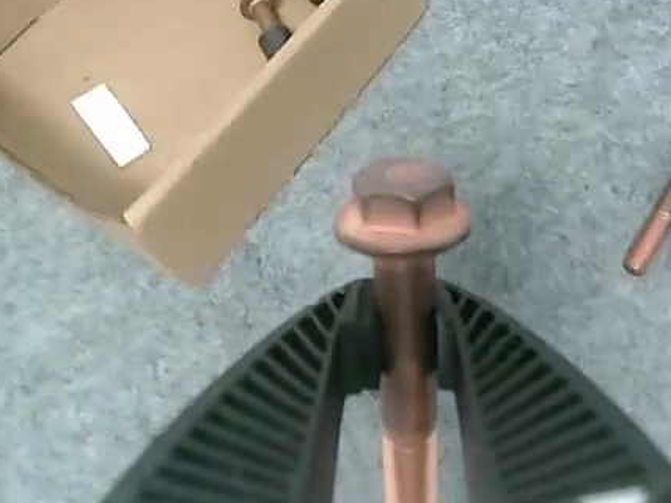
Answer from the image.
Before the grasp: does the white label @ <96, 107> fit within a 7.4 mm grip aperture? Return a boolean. false
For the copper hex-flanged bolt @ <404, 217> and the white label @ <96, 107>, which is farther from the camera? The white label is further.
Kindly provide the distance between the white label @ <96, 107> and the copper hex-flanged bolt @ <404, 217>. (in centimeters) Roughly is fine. 30 cm
